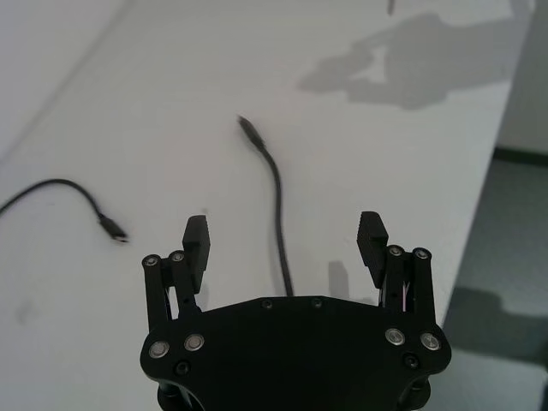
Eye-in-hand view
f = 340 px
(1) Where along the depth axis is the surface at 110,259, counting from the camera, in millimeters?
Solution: approximately 325 millimeters
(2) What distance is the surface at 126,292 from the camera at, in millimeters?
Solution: approximately 299 millimeters
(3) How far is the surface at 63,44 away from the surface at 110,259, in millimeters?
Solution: approximately 351 millimeters
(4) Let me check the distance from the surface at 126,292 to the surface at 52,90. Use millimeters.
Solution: approximately 353 millimeters
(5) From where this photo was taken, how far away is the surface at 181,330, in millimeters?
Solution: approximately 101 millimeters
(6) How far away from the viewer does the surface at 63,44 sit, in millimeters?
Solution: approximately 477 millimeters
